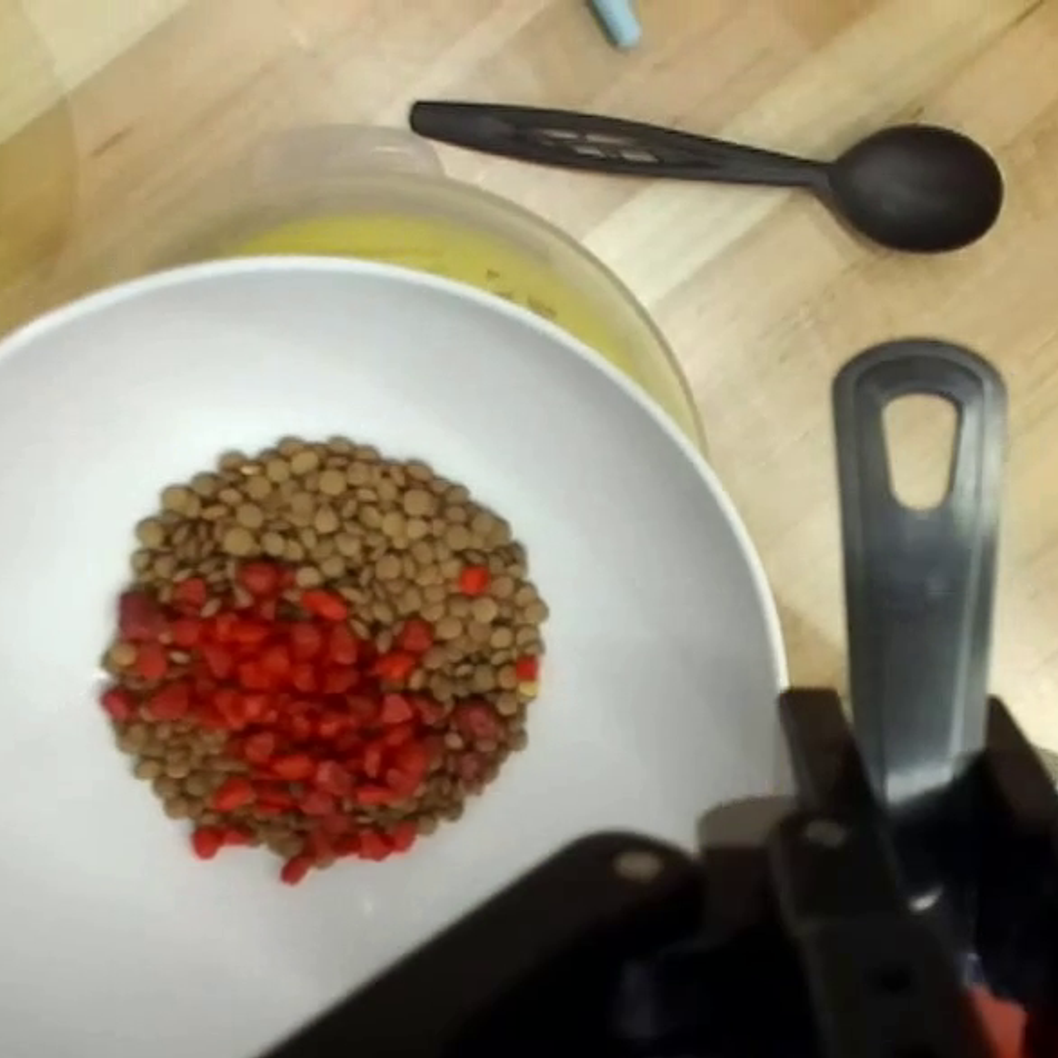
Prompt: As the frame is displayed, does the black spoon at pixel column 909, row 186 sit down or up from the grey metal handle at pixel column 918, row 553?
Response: up

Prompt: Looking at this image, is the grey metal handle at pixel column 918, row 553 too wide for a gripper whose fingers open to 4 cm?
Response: no

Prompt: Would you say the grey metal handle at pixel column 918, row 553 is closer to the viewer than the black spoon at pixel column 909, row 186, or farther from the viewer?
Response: closer

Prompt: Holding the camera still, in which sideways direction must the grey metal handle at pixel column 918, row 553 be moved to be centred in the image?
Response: left

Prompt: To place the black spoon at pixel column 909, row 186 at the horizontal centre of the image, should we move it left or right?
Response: left

